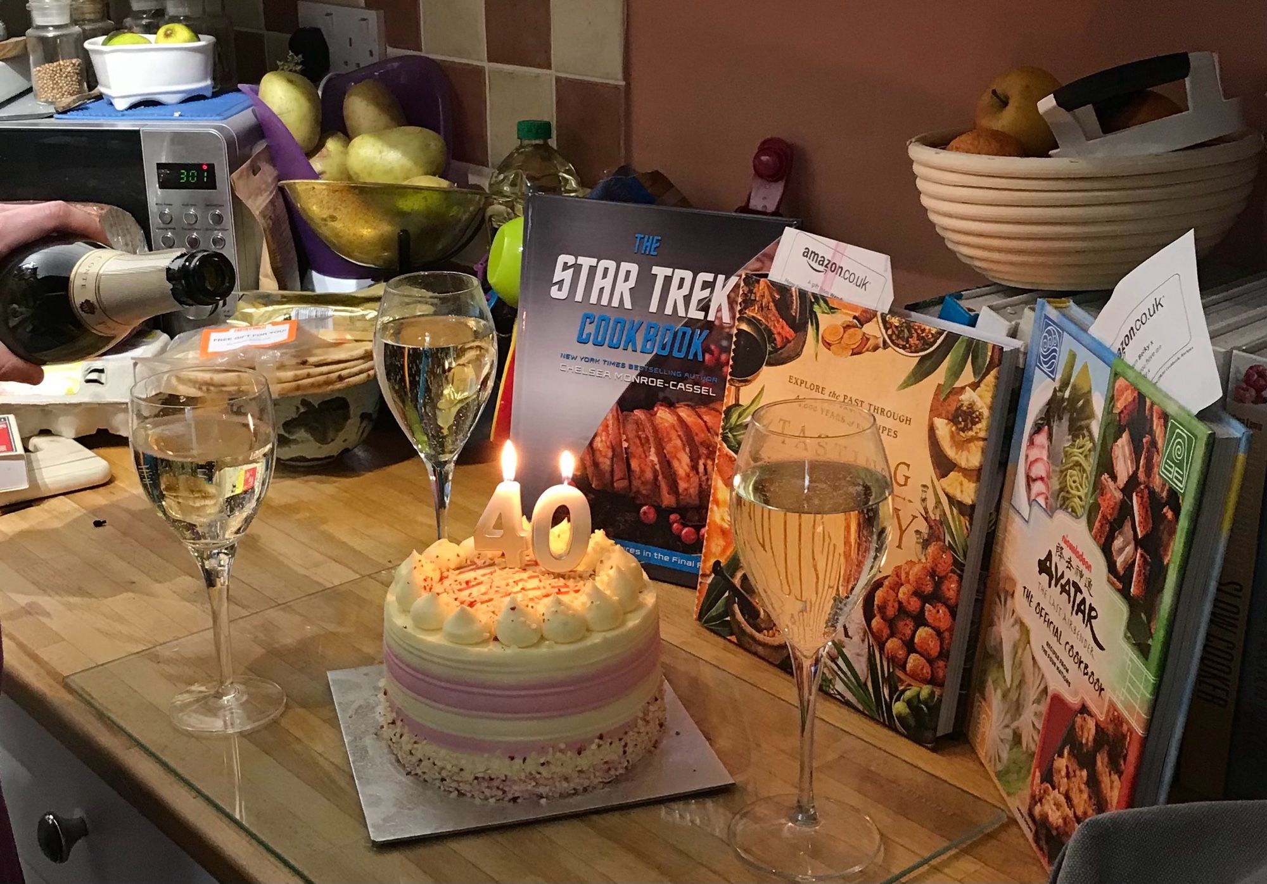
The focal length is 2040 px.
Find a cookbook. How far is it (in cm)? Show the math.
Position in the image: (1095, 581)
Edge pixels: (1049, 862), (1087, 315)
Span in pixels = √((1087 - 1049)² + (862 - 315)²) = 548 px
Real span ≈ 25.8 cm
Distance = focal length · real span / span in pixels = 2040 · 25.8 / 548 = 96.0 cm
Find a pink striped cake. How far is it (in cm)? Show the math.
Position in the image: (521, 671)
Edge pixels: (384, 666), (660, 674)
Span in pixels = √((660 - 384)² + (674 - 666)²) = 276 px
Real span ≈ 13.9 cm
Distance = focal length · real span / span in pixels = 2040 · 13.9 / 276 = 102.7 cm
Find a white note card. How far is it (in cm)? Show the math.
Position in the image: (1164, 325)
Edge pixels: (1145, 261), (1188, 409)
Span in pixels = √((1188 - 1145)² + (409 - 261)²) = 154 px
Real span ≈ 7.1 cm
Distance = focal length · real span / span in pixels = 2040 · 7.1 / 154 = 94.1 cm
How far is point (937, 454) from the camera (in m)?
1.067
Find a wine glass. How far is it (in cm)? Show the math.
Position in the image: (809, 596)
Edge pixels: (806, 877), (813, 399)
Span in pixels = √((813 - 806)² + (877 - 399)²) = 478 px
Real span ≈ 22.4 cm
Distance = focal length · real span / span in pixels = 2040 · 22.4 / 478 = 95.6 cm
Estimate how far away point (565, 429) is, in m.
1.328
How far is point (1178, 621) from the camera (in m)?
0.910
